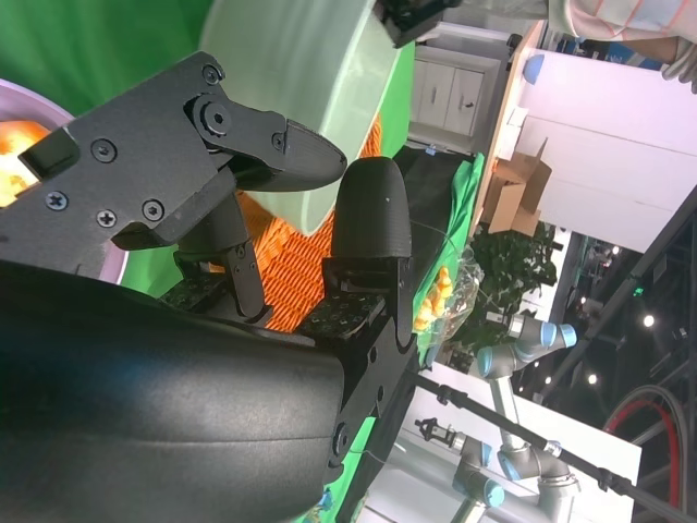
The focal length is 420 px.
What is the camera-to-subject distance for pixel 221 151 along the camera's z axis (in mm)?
109

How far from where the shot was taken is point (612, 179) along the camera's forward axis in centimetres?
236.5

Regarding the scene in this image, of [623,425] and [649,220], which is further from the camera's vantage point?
[623,425]

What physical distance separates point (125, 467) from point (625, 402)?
555.7 cm

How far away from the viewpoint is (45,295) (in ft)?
0.215

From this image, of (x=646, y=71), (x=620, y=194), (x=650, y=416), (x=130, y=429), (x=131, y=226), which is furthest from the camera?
(x=650, y=416)

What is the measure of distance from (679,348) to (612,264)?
43.93 inches

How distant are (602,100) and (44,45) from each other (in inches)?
95.13

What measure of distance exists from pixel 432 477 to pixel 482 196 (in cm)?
140.5

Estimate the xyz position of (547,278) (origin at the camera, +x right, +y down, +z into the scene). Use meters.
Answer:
(2.069, 0.192, 4.522)

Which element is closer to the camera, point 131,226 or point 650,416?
point 131,226

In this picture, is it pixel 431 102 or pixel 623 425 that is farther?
pixel 623 425

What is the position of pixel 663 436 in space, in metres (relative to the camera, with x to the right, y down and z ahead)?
(2.997, 1.704, 4.052)

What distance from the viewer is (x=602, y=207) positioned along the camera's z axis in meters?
2.527

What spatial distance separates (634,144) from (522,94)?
0.640 m

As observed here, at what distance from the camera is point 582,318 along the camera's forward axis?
17.497 feet

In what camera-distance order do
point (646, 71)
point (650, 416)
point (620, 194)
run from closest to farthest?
1. point (646, 71)
2. point (620, 194)
3. point (650, 416)

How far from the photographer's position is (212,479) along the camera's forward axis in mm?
72

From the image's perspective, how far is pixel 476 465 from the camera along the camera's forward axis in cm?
141.7

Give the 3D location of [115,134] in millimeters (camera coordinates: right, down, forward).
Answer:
(-49, -26, 86)

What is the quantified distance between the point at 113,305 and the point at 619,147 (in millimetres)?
2659

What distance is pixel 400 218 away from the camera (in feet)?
0.488

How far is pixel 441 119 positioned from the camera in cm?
226.1
